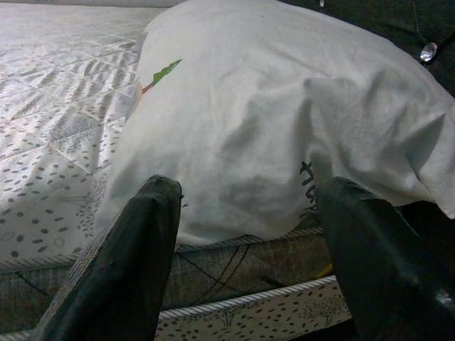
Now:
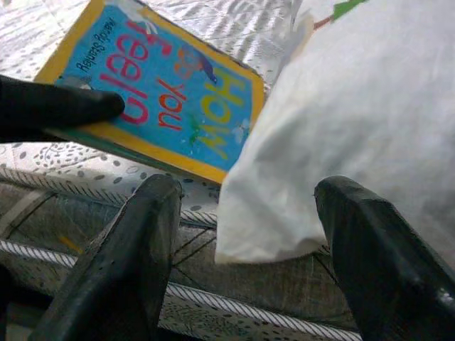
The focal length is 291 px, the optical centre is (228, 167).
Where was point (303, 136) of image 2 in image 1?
[139, 173]
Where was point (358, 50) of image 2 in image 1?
[163, 110]
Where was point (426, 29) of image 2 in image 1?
[196, 92]
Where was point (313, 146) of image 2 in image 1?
[147, 178]
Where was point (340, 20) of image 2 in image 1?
[156, 87]
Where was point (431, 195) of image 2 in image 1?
[220, 190]
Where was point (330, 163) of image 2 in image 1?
hidden
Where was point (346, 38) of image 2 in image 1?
[156, 101]
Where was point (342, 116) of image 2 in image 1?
[159, 154]
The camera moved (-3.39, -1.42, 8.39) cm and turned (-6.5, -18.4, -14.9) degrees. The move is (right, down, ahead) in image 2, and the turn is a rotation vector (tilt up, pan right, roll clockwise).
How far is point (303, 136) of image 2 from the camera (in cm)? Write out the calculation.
Same point in image 1: (139, 173)
Lens distortion: small
With the camera's turn undone = (139, 173) rotated by (6.5, 18.4, 14.9) degrees = (239, 130)
Disparity in x = 239 - 303 = -64 px
Pixels from centre = 239 - 228 = 11 px
Depth = (focal length * move right - pixels from centre * move ahead) / disparity = (291 * (-3.39) - 11 * 8.39) / (-64) = (-986.49 - 92.29) / (-64) = -1078.78 / (-64) = 16.9 cm
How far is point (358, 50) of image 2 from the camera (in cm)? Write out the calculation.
Same point in image 1: (163, 110)
Lens distortion: small
With the camera's turn undone = (163, 110) rotated by (6.5, 18.4, 14.9) degrees = (278, 73)
Disparity in x = 278 - 358 = -80 px
Pixels from centre = 278 - 228 = 50 px
Depth = (focal length * move right - pixels from centre * move ahead) / disparity = (291 * (-3.39) - 50 * 8.39) / (-80) = (-986.49 - 419.5) / (-80) = -1405.99 / (-80) = 17.6 cm
